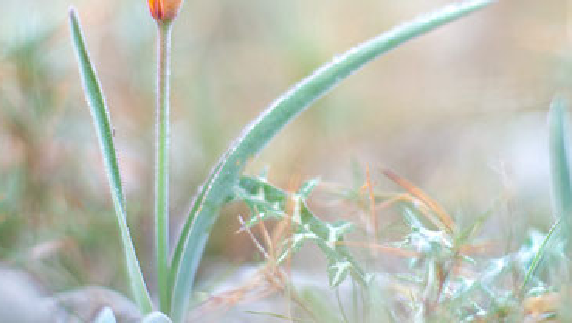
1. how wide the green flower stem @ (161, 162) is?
Somewhere near 3 millimeters.
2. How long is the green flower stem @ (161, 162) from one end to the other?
Somewhere around 61 millimeters.
